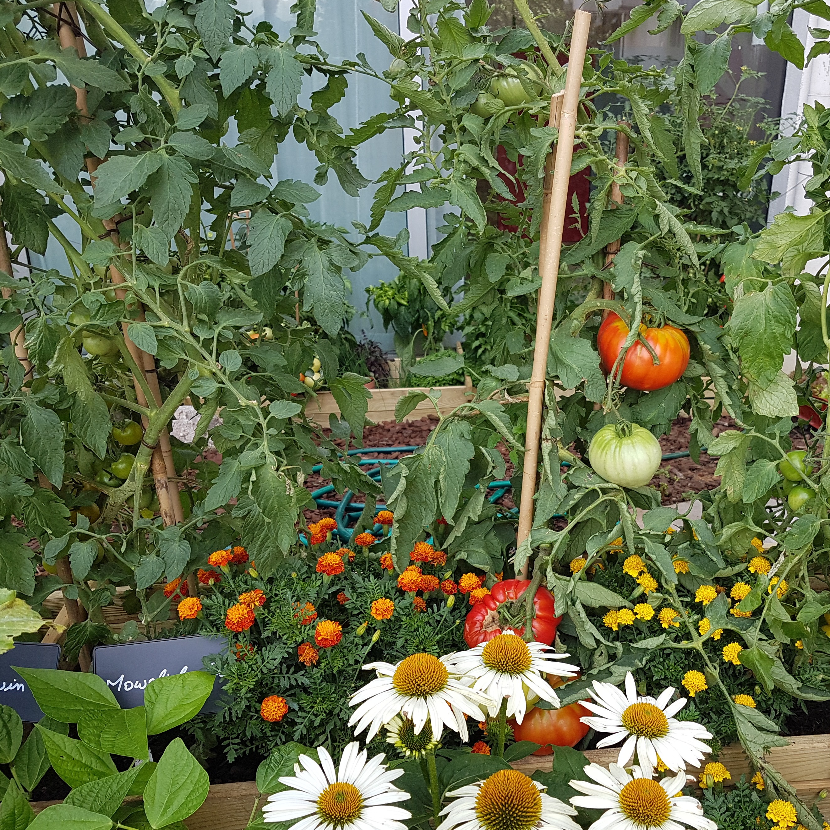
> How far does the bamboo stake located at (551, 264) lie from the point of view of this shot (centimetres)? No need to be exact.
105 cm.
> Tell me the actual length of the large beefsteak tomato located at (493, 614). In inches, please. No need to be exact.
4 in.
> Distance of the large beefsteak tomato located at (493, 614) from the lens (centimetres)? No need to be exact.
115 cm.
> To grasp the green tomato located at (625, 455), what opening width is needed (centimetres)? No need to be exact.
8 cm.
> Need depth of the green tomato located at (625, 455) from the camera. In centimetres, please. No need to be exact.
109 cm.
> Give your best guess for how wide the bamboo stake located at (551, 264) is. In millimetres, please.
19 mm.
